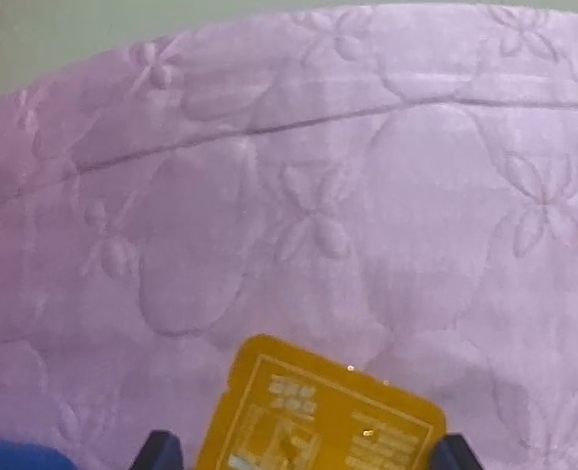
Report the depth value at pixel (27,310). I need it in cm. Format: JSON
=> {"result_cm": 15.3}
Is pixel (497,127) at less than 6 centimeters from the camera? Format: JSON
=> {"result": false}
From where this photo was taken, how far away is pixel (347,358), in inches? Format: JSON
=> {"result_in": 4.9}
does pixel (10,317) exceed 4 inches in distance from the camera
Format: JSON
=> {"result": true}
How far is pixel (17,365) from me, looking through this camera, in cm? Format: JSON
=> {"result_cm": 14.6}
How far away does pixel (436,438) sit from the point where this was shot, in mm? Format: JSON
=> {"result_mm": 111}
